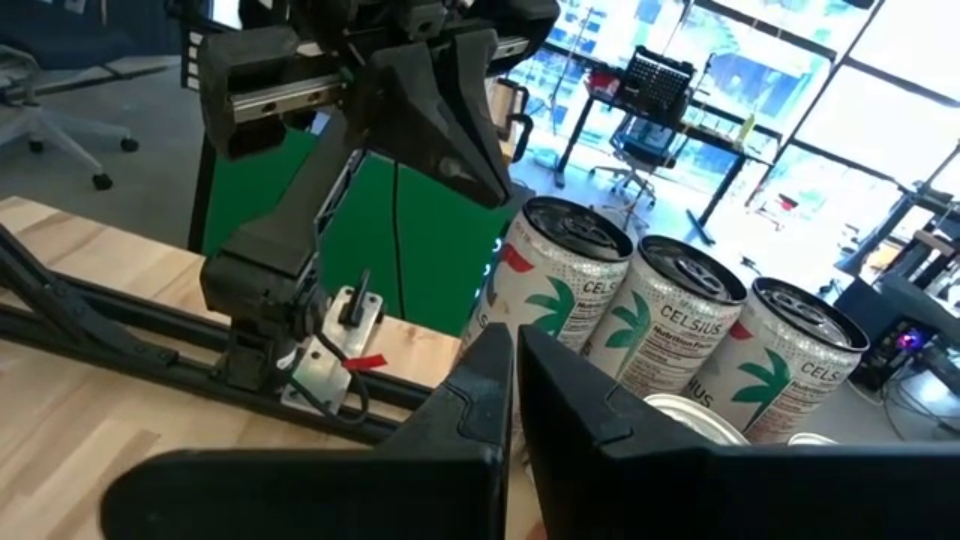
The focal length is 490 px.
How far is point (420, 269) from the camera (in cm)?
144.2
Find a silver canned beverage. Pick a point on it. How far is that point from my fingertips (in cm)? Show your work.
Where the fingertips would meet: at (524, 347), depth ~ 10.9 cm
Silver canned beverage: at (665, 324), depth ~ 21.1 cm
Ahead = object depth - fingertip depth = 21.1 - 10.9 = 10.2 cm
Right of the fingertips ~ 7.1 cm
Down from the fingertips ~ 0.8 cm
Distance = sqrt(ahead**2 + right**2 + down**2) = sqrt(10.2**2 + 7.1**2 + 0.8**2) = 12.5 cm
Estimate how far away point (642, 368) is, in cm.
21.9
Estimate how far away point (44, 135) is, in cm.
193.2
